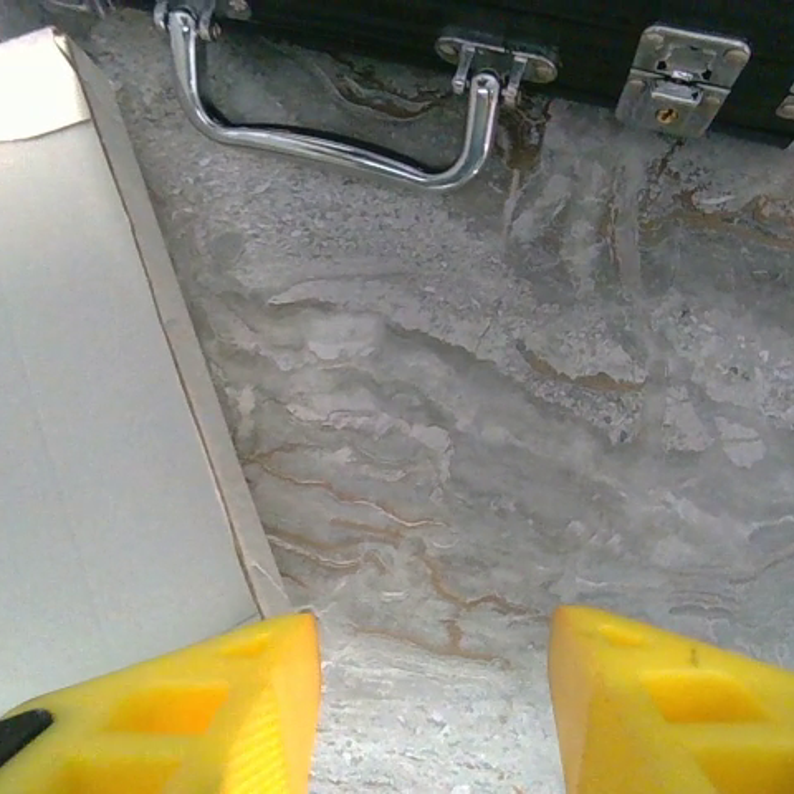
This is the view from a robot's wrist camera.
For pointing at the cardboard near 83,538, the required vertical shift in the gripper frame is down.
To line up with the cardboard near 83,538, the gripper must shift left.
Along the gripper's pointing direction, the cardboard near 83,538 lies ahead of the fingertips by 9.7 cm.
